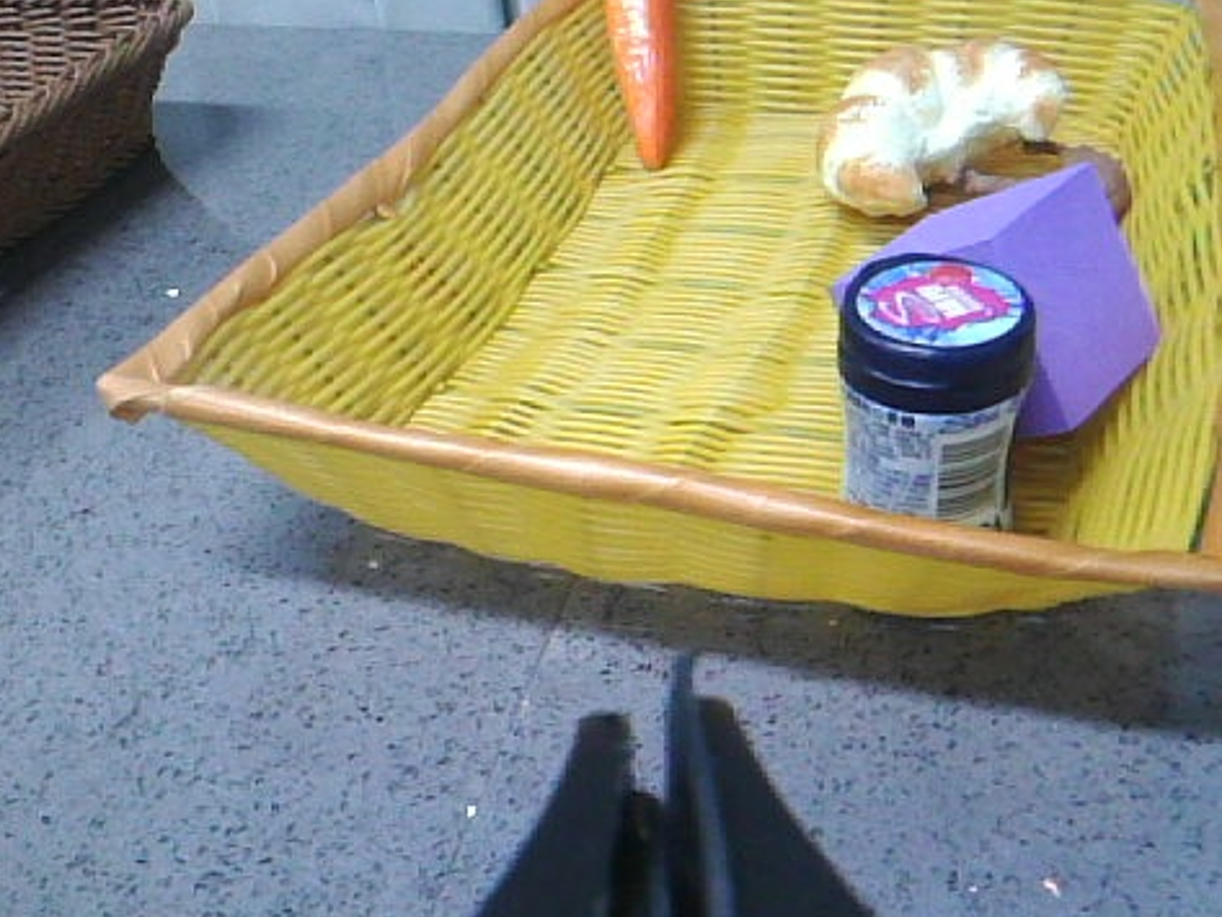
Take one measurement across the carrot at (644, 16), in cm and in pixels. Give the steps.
Actual span: about 3.4 cm
Endpoints: (604, 20), (679, 14)
Span in the image = sqrt((679 - 604)^2 + (20 - 14)^2) = 75 px
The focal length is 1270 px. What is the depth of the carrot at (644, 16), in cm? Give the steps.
Distance from the camera = focal length * actual span / span in the image = 1270 * 3.4 / 75 = 57.6 cm
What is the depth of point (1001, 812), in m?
0.298
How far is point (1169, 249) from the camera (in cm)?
42.1
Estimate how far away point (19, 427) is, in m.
0.452
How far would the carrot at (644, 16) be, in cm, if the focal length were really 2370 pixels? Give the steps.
Distance from the camera = focal length * actual span / span in the image = 2370 * 3.4 / 75 = 107.4 cm
